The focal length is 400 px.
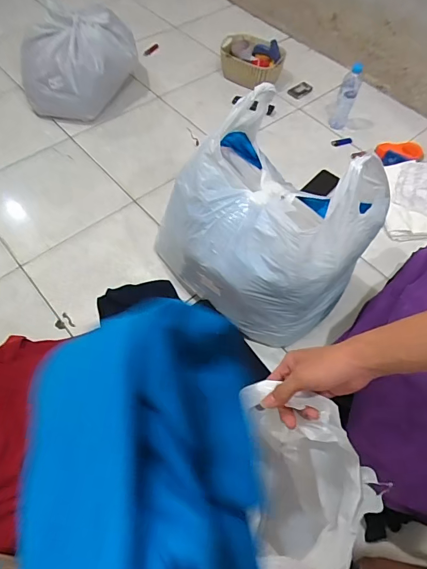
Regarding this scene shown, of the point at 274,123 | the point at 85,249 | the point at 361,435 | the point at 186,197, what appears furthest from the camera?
the point at 274,123

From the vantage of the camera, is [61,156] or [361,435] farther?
[61,156]

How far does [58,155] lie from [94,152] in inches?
4.51

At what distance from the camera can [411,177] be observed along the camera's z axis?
1264 mm

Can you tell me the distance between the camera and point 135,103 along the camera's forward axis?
1458mm

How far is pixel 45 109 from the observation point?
133.4 cm

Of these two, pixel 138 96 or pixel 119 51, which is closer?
pixel 119 51

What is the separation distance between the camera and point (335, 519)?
20.72 inches

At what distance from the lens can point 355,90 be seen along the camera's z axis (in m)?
1.301

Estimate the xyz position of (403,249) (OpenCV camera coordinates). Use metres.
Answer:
(0.565, -0.105, 1.179)

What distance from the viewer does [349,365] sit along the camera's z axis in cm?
44.8

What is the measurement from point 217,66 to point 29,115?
0.727 meters

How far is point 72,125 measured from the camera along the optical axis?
1.353 m

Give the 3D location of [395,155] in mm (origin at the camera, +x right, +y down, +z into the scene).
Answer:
(608, -431, 1323)

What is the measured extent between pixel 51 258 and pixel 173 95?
0.799 meters

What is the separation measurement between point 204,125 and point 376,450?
116.4 cm

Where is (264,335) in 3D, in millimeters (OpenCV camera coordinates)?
(126, 125, 973)

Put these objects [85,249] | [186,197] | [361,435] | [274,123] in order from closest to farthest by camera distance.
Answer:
1. [361,435]
2. [186,197]
3. [85,249]
4. [274,123]

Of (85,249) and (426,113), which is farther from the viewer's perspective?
(426,113)

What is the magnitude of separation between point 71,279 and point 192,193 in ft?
1.433

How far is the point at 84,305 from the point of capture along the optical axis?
103.1 centimetres

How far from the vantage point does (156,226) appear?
116.9 cm

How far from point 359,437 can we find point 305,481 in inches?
7.41
